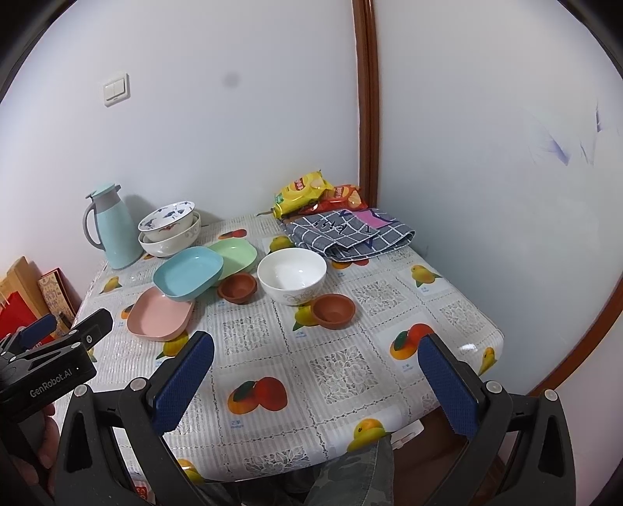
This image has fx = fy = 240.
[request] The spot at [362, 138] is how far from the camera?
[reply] About 750 millimetres from the camera.
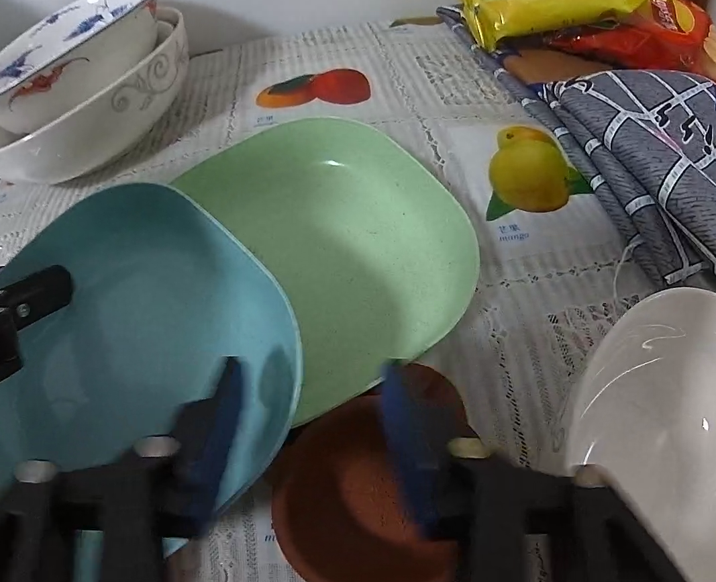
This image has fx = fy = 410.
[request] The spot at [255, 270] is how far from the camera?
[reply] About 124 millimetres from the camera.
